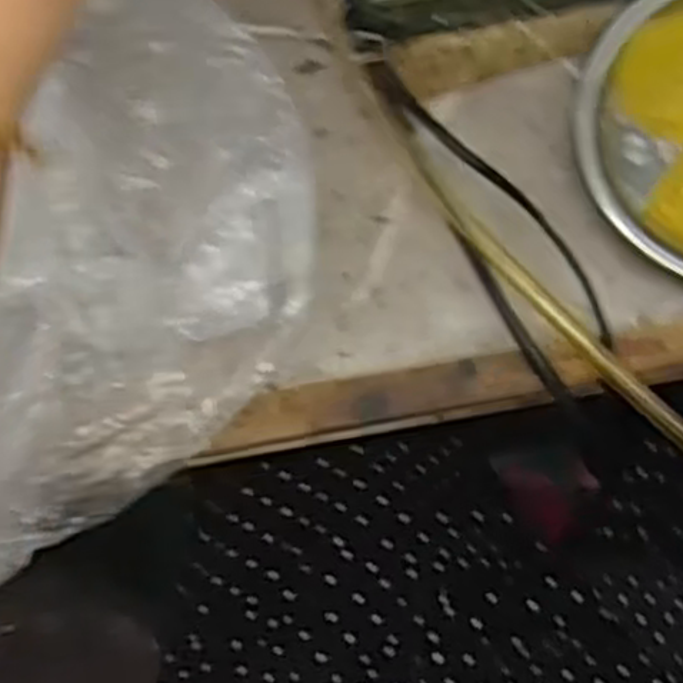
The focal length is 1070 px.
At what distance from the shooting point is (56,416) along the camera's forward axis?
39.1 cm

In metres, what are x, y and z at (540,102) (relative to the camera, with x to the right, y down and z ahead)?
(0.082, -0.098, 0.427)

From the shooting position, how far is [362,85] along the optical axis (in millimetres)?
426

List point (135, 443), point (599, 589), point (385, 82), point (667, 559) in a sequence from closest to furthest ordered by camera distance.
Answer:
1. point (135, 443)
2. point (385, 82)
3. point (599, 589)
4. point (667, 559)

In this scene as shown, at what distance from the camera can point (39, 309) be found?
1.257 ft

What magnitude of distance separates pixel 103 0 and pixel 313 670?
0.291m

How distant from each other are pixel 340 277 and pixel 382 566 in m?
0.147

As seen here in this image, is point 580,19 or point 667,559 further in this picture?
point 667,559

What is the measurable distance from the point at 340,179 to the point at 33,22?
159mm

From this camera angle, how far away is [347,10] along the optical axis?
426 mm

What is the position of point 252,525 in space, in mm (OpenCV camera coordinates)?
(-41, 84, 514)

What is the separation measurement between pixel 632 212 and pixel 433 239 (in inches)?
3.16

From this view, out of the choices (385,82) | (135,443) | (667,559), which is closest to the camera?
(135,443)

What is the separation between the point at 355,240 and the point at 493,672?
17.3cm

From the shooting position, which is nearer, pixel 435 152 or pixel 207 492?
pixel 435 152

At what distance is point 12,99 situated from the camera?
308mm

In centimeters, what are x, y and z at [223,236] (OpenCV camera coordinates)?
(-4.4, -4.0, 40.0)

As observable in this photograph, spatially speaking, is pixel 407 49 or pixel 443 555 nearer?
pixel 407 49

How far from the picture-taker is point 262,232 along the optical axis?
1.304ft

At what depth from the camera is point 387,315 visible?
1.408 feet

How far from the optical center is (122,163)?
0.403 meters

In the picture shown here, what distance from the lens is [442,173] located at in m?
0.414

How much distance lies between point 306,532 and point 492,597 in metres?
0.088
